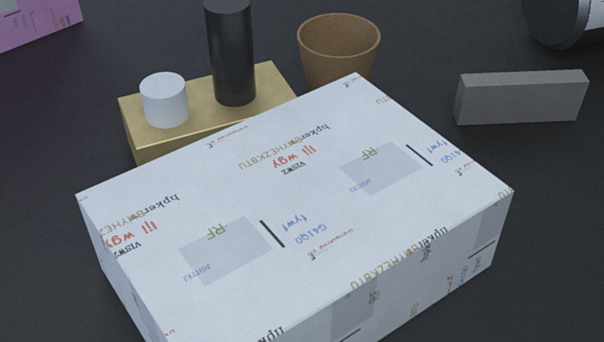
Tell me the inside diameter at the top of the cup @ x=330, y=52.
Approx. 4 centimetres.
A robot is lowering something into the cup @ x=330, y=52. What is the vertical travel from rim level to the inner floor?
Approx. 3 centimetres.
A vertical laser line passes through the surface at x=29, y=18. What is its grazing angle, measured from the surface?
Approx. 0 degrees.
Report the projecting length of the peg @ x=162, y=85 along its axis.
Approx. 2 centimetres.
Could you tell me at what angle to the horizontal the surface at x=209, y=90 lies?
Approx. 0 degrees.
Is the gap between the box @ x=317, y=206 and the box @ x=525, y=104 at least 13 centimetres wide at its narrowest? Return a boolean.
False
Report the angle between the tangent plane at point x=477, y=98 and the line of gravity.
Approx. 0 degrees.
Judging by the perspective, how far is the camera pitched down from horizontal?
Approx. 44 degrees.
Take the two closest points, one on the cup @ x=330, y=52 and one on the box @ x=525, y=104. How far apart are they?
Approx. 5 centimetres.
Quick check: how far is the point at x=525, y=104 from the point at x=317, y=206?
Approx. 16 centimetres.
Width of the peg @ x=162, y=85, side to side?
Approx. 2 centimetres.
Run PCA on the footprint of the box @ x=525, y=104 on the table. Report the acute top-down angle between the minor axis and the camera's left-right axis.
Approx. 87 degrees.
